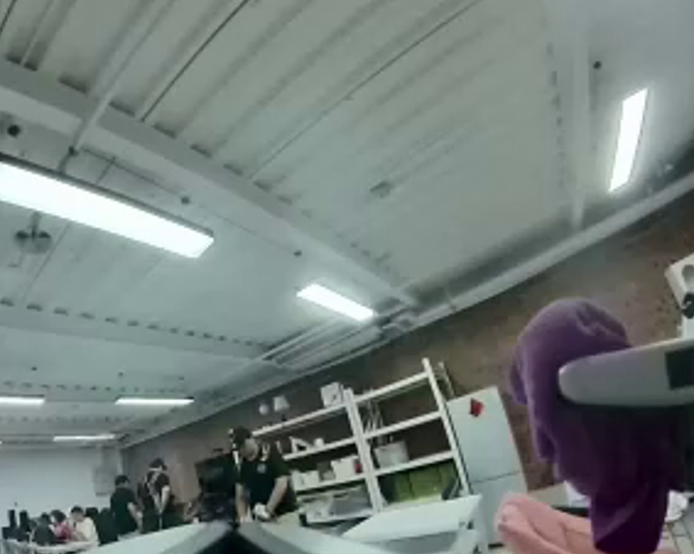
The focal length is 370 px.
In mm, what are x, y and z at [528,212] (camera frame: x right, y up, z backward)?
(1800, 658, -3779)

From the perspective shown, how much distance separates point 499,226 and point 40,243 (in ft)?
12.62

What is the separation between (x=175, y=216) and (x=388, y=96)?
1321mm

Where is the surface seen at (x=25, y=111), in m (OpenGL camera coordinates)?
(-1.132, 0.702, -1.014)

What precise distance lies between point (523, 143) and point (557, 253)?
5.680 ft

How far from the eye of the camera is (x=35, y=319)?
7.243ft

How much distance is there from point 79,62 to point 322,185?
1.59 m

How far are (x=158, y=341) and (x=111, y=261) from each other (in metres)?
1.31

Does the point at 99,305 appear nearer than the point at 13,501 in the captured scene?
Yes

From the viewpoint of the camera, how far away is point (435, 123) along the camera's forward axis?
236.4cm

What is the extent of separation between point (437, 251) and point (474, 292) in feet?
2.50

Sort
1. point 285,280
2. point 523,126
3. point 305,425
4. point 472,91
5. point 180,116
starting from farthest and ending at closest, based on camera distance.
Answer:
point 305,425 > point 285,280 > point 523,126 > point 472,91 > point 180,116

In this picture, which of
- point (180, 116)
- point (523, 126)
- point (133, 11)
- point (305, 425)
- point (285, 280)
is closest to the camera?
point (133, 11)

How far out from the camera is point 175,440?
5.26 meters

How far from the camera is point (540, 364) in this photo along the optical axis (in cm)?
22.8

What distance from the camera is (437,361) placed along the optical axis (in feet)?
14.70

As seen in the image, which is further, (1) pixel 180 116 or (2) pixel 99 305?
(2) pixel 99 305

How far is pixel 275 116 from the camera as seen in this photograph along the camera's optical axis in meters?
1.88

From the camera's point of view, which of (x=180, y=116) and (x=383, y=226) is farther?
(x=383, y=226)

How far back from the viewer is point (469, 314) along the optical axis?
4.49 m

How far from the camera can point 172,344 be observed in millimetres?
3407

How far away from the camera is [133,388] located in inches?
176.68

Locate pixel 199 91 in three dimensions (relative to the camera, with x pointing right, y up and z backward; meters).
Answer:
(-0.620, 0.885, -1.565)
